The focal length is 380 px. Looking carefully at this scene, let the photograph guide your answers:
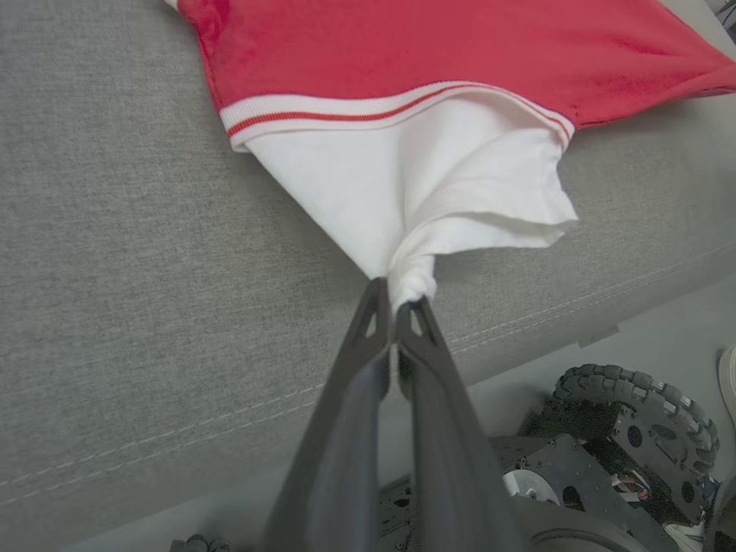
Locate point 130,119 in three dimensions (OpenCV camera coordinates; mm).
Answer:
(-96, -63, 149)

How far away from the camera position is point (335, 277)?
6.64 inches

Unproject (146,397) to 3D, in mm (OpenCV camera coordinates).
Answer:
(-81, 44, 138)

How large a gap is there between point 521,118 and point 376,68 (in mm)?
74

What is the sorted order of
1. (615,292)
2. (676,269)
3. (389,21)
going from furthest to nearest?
1. (676,269)
2. (615,292)
3. (389,21)

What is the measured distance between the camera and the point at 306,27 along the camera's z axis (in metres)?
0.172

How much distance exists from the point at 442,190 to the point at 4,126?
0.164 meters

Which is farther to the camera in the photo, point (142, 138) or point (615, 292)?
point (615, 292)

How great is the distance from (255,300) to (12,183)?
0.312 feet

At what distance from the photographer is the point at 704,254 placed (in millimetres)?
296

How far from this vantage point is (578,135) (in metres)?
0.245

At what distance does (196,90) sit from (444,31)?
0.458 feet

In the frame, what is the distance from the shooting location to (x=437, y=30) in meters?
0.204

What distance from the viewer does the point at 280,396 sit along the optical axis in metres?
0.156

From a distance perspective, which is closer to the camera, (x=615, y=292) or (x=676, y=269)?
(x=615, y=292)

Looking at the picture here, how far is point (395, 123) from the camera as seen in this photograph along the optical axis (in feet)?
0.546

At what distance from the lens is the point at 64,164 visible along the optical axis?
0.138m

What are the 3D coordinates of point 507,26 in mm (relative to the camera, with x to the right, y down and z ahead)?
(88, -158, 225)

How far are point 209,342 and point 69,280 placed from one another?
0.053 m

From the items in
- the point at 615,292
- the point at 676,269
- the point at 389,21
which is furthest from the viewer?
the point at 676,269

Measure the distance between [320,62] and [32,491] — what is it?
0.198 metres

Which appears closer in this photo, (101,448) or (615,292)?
(101,448)

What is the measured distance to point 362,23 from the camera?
0.186m
